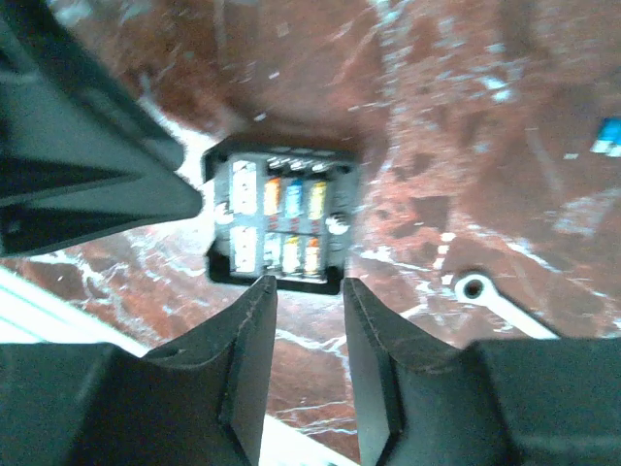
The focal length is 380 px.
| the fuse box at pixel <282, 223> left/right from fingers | 12mm to the left. |
